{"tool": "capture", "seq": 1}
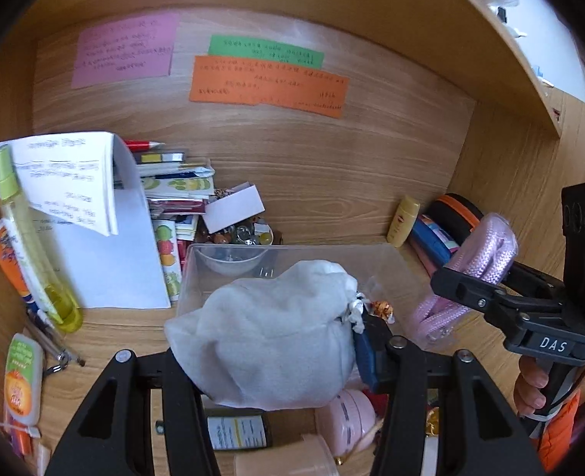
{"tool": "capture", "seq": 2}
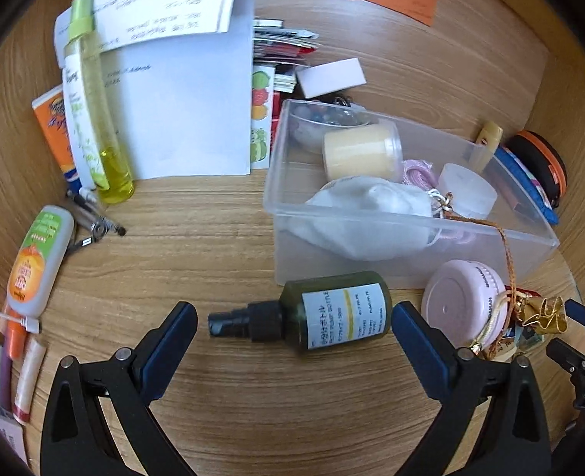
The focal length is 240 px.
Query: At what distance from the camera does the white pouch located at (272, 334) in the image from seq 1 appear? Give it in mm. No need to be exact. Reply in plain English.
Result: The white pouch located at (272, 334) in the image from seq 1 sits 70 mm from the camera.
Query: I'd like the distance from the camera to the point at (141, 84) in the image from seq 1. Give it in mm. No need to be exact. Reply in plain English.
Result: The point at (141, 84) in the image from seq 1 appears at a camera distance of 200 mm.
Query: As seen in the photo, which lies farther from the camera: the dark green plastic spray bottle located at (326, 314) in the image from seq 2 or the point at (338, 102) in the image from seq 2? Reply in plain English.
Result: Of the dark green plastic spray bottle located at (326, 314) in the image from seq 2 and the point at (338, 102) in the image from seq 2, the more distant from the viewpoint is the point at (338, 102) in the image from seq 2.
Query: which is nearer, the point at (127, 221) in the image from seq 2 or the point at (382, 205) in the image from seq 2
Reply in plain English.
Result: Comparing the point at (127, 221) in the image from seq 2 with the point at (382, 205) in the image from seq 2, the nearer to the camera is the point at (382, 205) in the image from seq 2.
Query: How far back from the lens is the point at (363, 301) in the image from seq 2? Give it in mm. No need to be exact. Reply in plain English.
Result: The depth of the point at (363, 301) in the image from seq 2 is 110 mm.
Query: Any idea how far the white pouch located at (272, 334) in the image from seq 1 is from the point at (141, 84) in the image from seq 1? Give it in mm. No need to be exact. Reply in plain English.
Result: In the real scene, the white pouch located at (272, 334) in the image from seq 1 and the point at (141, 84) in the image from seq 1 are separated by 311 mm, point to point.
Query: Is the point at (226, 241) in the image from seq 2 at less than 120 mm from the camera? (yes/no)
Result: no
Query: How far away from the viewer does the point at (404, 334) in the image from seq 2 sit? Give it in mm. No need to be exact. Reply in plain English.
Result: The point at (404, 334) in the image from seq 2 has a depth from the camera of 92 mm.
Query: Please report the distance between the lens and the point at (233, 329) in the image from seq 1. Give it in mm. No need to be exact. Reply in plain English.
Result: The camera is separated from the point at (233, 329) in the image from seq 1 by 67 mm.
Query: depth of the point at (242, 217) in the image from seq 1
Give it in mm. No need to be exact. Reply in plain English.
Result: The distance from the camera to the point at (242, 217) in the image from seq 1 is 272 mm.
